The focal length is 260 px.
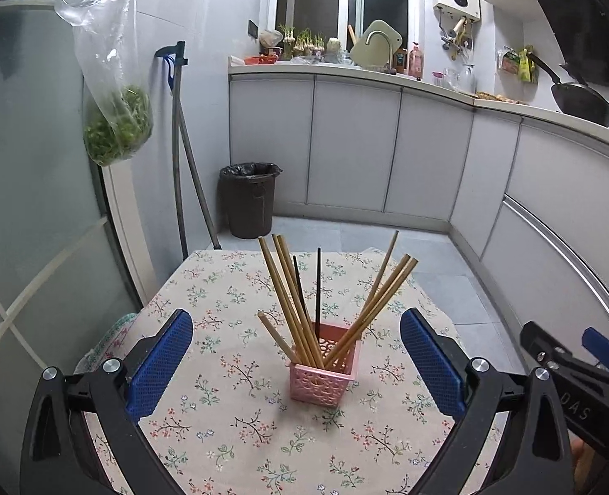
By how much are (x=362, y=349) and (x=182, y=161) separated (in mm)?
787

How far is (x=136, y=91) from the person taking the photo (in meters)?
0.216

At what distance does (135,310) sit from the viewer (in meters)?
0.466

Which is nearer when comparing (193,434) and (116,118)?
(116,118)

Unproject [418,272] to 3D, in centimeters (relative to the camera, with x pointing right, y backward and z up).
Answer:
(49.2, -102.9, -11.1)

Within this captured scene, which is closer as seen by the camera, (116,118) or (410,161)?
(116,118)

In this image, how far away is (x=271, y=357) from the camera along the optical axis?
1.216 feet

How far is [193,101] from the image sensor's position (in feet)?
2.448

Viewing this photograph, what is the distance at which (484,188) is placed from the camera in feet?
3.072

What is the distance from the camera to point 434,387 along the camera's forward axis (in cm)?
7.4

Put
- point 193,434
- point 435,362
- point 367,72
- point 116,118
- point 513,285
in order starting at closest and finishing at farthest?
point 435,362 < point 116,118 < point 193,434 < point 513,285 < point 367,72

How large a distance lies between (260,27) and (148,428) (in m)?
1.908

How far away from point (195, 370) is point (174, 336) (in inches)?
12.03

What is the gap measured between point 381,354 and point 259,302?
235mm

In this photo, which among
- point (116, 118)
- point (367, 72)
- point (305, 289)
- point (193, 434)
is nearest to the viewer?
point (116, 118)

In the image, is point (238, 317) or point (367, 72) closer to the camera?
point (238, 317)

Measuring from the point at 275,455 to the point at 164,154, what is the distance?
0.784 m

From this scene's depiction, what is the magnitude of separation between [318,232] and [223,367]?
978 mm

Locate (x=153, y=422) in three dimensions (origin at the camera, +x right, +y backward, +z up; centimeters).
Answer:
(-20.3, -24.2, -24.0)

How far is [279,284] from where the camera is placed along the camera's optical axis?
25.7 cm

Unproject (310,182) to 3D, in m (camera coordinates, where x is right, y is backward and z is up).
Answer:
(0.031, -1.261, 0.328)

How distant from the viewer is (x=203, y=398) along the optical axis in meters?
0.294

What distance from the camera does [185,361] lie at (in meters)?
0.342
